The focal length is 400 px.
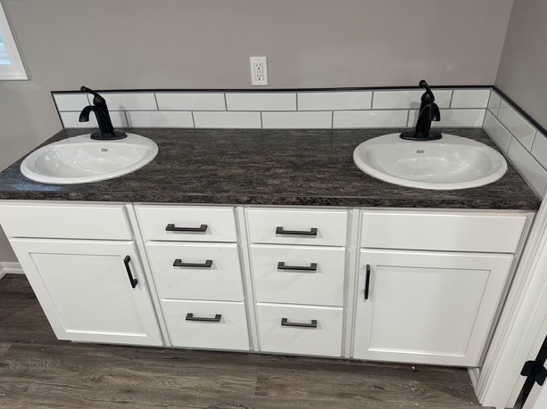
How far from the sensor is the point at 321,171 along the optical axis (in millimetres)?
1337

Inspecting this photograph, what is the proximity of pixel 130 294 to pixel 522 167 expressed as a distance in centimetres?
141

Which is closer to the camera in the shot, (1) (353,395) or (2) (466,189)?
(2) (466,189)

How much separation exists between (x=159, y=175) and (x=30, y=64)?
0.83 m

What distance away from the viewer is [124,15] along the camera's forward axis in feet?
5.04

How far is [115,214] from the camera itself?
1.32 meters

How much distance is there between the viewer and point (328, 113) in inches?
64.4

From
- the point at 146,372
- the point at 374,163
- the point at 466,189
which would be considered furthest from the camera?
the point at 146,372

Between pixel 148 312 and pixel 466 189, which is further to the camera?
pixel 148 312

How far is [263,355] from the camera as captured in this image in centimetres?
172

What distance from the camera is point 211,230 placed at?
4.33 ft

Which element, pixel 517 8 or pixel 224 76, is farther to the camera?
pixel 224 76

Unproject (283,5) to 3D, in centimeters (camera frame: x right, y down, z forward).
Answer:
(4, -72, 146)

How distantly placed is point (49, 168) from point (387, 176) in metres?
1.24

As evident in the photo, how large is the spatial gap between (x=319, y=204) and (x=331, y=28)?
0.71m

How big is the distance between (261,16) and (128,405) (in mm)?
1562

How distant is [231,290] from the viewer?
1.46 meters

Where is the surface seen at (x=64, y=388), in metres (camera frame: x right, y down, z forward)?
(-0.84, 0.74, 1.64)

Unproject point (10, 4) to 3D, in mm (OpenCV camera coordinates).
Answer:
(-1015, -770, 1556)

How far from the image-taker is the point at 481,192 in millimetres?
1158

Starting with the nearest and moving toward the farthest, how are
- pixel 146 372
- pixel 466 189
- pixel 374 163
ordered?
pixel 466 189 → pixel 374 163 → pixel 146 372

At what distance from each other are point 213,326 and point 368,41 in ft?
4.03

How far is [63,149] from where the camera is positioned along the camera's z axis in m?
1.60
